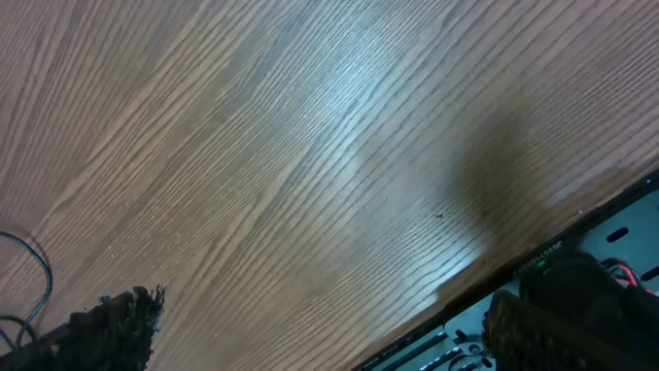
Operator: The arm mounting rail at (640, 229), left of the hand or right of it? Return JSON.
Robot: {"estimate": "right"}
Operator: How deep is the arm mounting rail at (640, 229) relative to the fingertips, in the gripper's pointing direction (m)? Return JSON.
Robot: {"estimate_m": 0.145}
